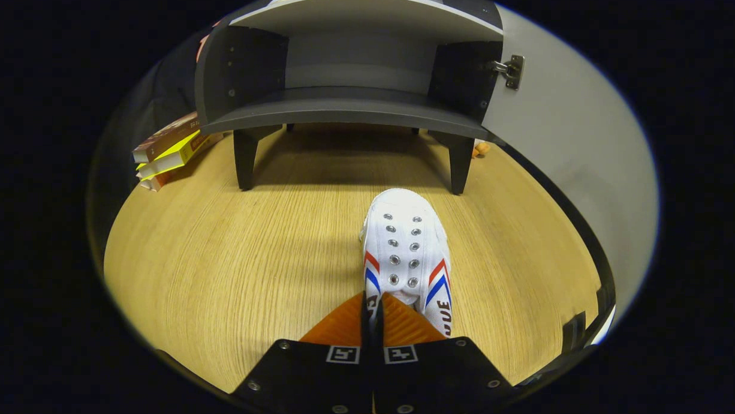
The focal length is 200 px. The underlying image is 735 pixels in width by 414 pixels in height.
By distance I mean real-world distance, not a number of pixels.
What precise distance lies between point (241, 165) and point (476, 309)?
35.1 cm

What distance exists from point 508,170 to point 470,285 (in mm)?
395

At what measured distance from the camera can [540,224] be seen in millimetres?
263

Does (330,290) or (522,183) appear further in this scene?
(522,183)

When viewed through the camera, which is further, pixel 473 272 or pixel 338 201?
pixel 338 201

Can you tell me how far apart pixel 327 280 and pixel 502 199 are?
1.074 ft

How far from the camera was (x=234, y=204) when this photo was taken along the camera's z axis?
22.8 cm

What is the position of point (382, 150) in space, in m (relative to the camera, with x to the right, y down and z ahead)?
(0.028, -0.121, 0.356)

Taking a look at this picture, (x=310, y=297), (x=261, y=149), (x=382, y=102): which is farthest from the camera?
(x=261, y=149)

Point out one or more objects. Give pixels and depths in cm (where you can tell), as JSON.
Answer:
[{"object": "metal hinge", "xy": [511, 70]}, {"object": "shoe cabinet", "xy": [345, 108], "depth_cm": 17.2}, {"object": "white shoe", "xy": [404, 249]}, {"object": "cabinet door", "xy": [573, 171]}, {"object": "wooden floor", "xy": [237, 254], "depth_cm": 17.6}]

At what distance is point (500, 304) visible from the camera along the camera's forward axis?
151mm

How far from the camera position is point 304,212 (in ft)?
0.75

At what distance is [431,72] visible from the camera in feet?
1.10

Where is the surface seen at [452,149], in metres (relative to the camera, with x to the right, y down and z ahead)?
(0.124, -0.098, 0.258)

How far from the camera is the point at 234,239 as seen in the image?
18.9 centimetres

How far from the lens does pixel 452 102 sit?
0.27 metres

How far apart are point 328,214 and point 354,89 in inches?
11.19

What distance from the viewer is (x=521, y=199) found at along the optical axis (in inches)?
12.32
